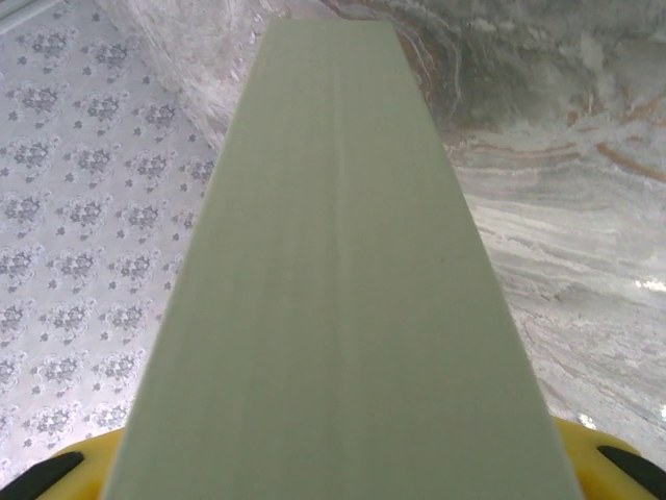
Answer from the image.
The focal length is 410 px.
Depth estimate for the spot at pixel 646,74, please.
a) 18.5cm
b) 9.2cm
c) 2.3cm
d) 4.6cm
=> b
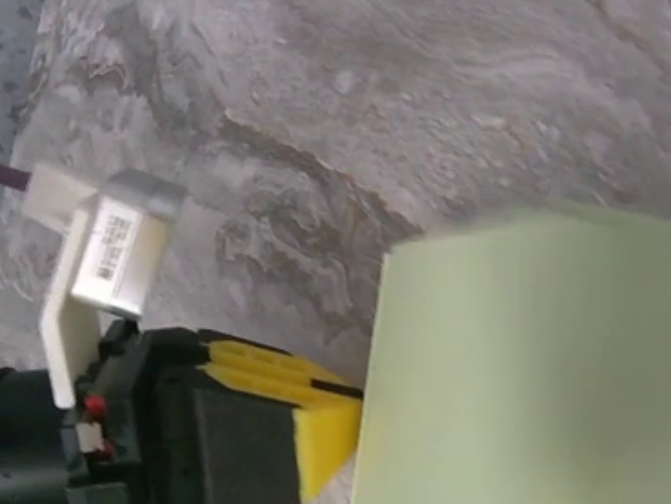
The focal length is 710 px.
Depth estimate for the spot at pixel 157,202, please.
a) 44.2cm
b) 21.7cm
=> b
